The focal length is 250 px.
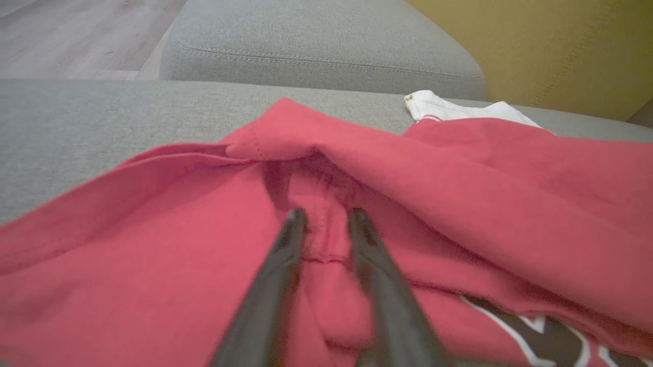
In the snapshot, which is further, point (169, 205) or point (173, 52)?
point (173, 52)

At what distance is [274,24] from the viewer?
353 mm

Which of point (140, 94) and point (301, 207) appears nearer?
point (301, 207)

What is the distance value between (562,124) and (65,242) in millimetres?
384

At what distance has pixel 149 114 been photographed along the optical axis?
152 mm

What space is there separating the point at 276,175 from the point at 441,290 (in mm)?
83

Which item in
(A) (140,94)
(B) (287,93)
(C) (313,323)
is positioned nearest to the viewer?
(C) (313,323)

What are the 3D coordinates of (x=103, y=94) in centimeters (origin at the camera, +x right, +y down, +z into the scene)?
(-15.4, -7.0, 16.6)

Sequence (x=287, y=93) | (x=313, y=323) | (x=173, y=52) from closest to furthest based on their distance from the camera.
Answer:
(x=313, y=323)
(x=287, y=93)
(x=173, y=52)

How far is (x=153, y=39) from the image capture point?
104.1cm

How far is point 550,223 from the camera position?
9.4 cm

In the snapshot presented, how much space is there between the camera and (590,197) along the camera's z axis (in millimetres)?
124

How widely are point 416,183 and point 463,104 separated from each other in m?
0.196

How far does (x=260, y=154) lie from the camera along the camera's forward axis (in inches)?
4.28

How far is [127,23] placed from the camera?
111.0cm

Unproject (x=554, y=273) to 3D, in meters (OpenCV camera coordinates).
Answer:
(0.078, 0.027, 0.082)

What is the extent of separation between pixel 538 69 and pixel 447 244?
50.0 cm

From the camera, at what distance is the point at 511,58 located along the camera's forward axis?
0.445 metres

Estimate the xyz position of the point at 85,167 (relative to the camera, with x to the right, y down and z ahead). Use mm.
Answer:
(-115, -13, 114)

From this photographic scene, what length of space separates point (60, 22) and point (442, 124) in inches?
67.14

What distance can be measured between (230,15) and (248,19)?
2.6cm

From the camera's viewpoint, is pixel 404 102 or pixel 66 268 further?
pixel 404 102

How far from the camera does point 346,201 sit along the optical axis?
0.359 ft
